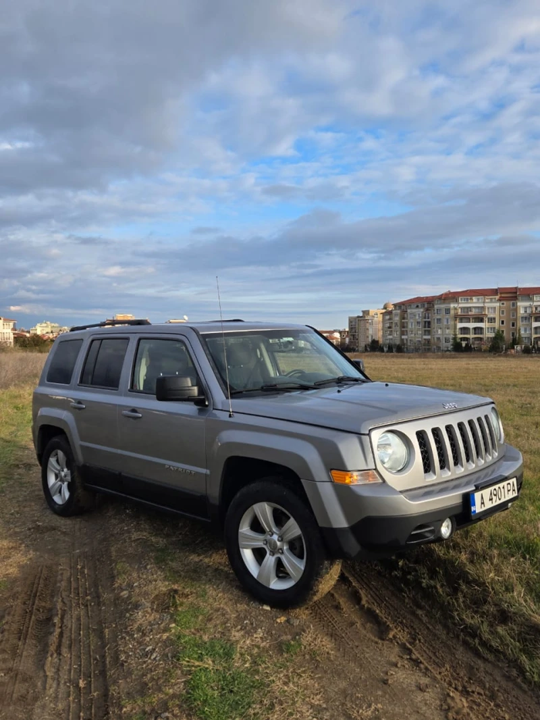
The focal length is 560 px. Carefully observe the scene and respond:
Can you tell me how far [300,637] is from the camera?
3.25m

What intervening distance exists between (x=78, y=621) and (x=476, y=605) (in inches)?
100

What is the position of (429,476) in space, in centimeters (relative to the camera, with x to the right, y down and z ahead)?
(96, 70, 334)

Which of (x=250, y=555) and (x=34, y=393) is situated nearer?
(x=250, y=555)

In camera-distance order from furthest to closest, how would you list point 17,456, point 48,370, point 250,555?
point 17,456 > point 48,370 > point 250,555

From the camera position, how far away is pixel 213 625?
134 inches

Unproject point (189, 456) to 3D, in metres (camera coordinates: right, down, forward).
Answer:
(-0.59, 0.71, 4.10)

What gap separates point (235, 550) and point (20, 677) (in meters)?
1.40

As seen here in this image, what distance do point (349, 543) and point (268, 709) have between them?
93 cm

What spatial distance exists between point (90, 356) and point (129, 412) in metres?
1.16

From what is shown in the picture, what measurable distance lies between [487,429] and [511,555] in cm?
102

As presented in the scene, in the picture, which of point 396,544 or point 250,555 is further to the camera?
point 250,555

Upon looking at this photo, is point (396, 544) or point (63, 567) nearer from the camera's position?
point (396, 544)

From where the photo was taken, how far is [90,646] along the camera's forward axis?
130 inches

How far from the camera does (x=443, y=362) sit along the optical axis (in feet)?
177

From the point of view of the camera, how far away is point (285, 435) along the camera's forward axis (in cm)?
343

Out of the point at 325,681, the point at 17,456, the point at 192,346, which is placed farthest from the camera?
the point at 17,456

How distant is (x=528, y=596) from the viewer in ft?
11.5

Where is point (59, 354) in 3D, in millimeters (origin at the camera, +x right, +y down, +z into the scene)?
(-2313, -56, 6125)

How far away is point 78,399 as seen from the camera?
5.42 meters

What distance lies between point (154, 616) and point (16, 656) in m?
0.80

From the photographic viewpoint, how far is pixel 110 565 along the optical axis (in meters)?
4.49

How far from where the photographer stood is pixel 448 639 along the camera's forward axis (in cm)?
323
